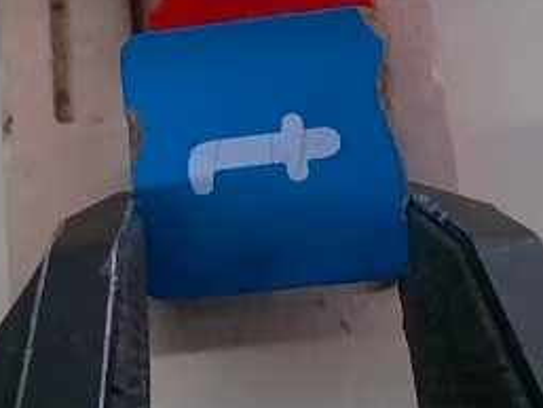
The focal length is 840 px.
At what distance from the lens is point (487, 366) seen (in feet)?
0.231

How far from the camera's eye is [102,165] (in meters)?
0.112

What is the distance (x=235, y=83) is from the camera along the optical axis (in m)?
0.097

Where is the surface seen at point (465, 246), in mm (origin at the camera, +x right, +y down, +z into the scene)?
(18, 4, 80)

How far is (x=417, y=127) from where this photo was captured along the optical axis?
116mm

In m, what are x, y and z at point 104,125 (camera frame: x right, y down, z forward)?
(-0.023, -0.011, 0.113)

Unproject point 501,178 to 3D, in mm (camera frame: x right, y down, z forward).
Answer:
(31, -4, 117)

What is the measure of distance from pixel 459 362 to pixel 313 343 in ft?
0.113

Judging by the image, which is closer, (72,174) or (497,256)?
(497,256)

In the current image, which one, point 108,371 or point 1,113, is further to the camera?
point 1,113

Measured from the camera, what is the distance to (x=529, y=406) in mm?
64

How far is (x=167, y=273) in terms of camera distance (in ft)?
0.313

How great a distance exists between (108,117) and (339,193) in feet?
0.120

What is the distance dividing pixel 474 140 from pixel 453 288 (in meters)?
0.043

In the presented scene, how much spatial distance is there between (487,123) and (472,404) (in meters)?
0.054

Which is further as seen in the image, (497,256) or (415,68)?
(415,68)

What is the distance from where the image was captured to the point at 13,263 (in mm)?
112

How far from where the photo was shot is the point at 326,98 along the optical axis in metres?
0.097

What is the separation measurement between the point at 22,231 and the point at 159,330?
2.3cm

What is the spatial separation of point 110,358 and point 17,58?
0.063 metres

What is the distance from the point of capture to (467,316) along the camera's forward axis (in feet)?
0.245
